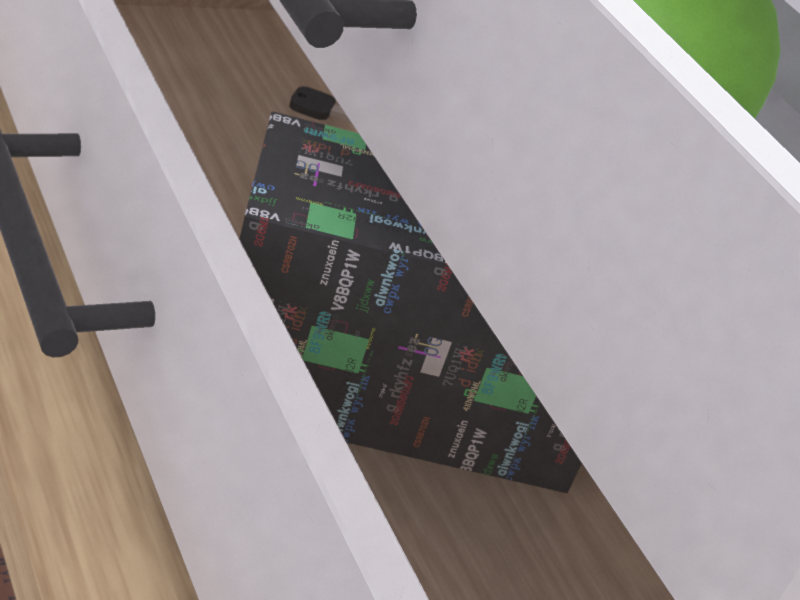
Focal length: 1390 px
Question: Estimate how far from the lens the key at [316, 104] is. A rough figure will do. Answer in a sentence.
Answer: The key at [316, 104] appears at a camera distance of 25 in.

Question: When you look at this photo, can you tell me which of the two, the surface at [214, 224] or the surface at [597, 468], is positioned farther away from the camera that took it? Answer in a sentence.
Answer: Seen from the camera, of the surface at [214, 224] and the surface at [597, 468] the further one is the surface at [214, 224].

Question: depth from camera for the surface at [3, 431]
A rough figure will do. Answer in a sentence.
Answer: The surface at [3, 431] is at a depth of 17 in.

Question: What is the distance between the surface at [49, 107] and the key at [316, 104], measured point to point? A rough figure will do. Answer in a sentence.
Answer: The key at [316, 104] lies at a distance from the surface at [49, 107] of about 6 in.

